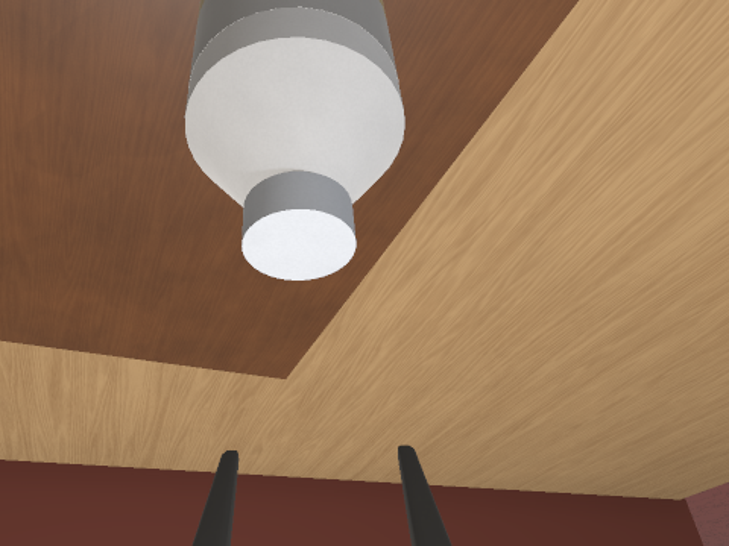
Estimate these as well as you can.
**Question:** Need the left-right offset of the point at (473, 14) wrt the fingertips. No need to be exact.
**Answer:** That's 7 cm right.

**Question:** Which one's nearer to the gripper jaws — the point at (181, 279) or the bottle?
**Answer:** I'd say the bottle.

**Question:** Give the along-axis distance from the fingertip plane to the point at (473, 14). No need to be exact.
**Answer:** About 18 cm along the axis.

